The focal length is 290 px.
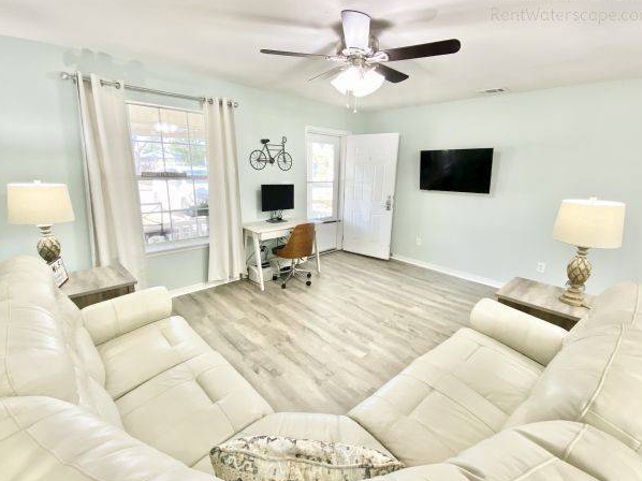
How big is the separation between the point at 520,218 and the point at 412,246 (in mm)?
1478

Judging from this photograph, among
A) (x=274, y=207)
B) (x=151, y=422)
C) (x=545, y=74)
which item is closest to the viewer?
(x=151, y=422)

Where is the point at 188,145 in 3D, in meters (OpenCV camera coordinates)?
(-1.41, -1.02, 3.17)

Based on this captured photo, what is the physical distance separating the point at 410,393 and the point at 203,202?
9.63 ft

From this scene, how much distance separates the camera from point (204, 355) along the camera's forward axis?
1.58 metres

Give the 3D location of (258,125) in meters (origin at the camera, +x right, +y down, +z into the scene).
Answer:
(-0.77, -1.43, 3.64)

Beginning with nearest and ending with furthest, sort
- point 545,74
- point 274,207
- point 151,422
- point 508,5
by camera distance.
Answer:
point 151,422, point 508,5, point 545,74, point 274,207

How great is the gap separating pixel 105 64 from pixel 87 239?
60.9 inches

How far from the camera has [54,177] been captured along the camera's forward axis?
2.50 m

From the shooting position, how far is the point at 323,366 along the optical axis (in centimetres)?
223

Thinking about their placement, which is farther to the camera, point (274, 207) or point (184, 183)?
point (274, 207)

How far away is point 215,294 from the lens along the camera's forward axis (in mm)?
3382

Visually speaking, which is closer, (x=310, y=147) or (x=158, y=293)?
(x=158, y=293)

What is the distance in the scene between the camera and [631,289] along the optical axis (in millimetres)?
1294

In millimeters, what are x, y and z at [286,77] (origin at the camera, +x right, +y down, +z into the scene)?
(-359, -1692, 3044)

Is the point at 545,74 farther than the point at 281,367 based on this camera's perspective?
Yes

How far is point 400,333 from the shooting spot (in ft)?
8.75

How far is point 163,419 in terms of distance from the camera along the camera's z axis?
1.18 m

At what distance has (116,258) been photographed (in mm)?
2823

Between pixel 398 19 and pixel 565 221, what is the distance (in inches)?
63.9

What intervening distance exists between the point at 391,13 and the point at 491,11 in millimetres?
558

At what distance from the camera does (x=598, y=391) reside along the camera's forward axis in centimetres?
75

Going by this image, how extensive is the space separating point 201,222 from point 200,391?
2438 millimetres
